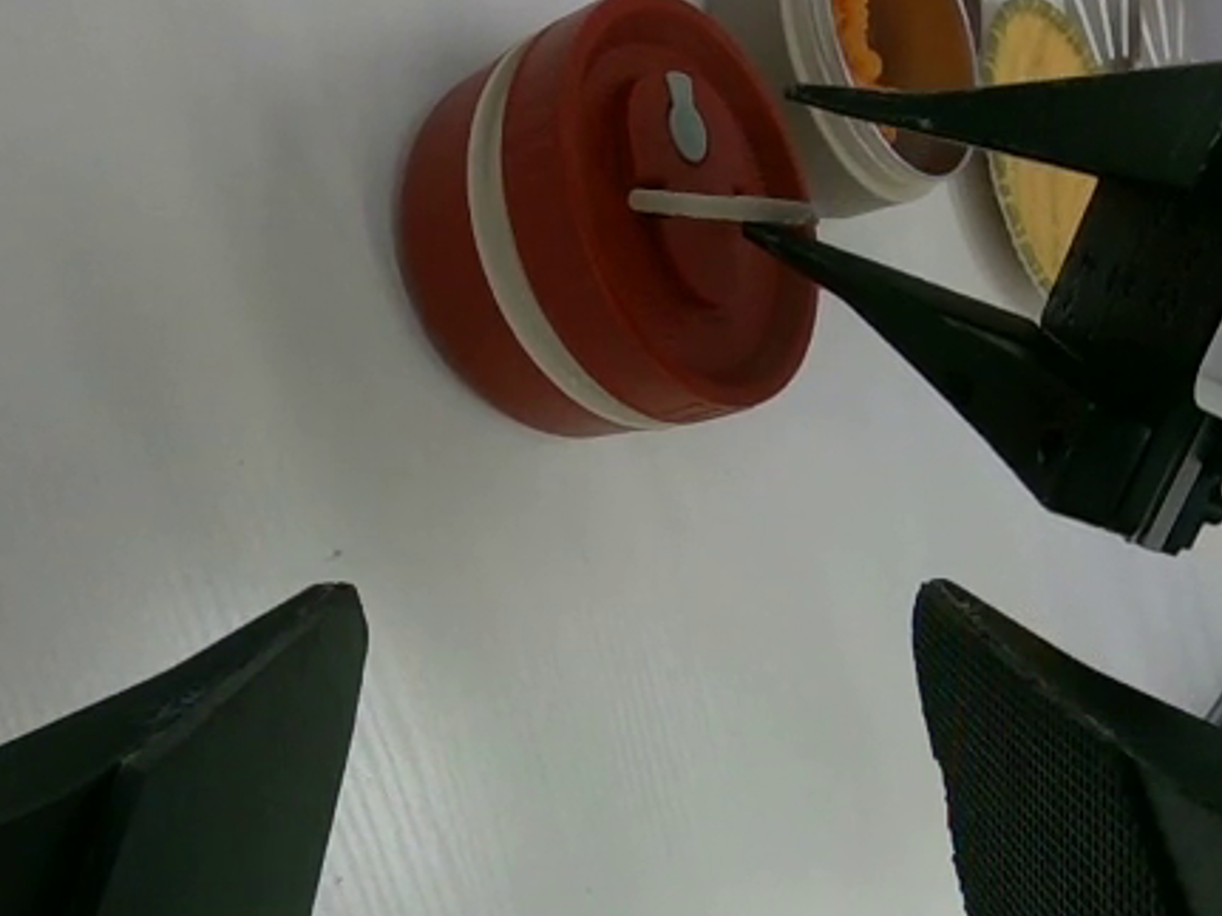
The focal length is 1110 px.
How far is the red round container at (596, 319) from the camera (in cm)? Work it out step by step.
Physical size ~ 10.4 cm
Edges: (534, 37), (676, 423)
Apparent size = sqrt((676 - 534)**2 + (423 - 37)**2) = 411 px
Depth = focal length * physical size / apparent size = 1110 * 10.4 / 411 = 28.1 cm
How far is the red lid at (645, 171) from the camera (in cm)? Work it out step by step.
Physical size ~ 10.7 cm
Edges: (591, 6), (725, 409)
Apparent size = sqrt((725 - 591)**2 + (409 - 6)**2) = 425 px
Depth = focal length * physical size / apparent size = 1110 * 10.7 / 425 = 27.9 cm
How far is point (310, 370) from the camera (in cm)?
28.3
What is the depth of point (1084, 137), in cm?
21.1
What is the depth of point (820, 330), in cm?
44.6
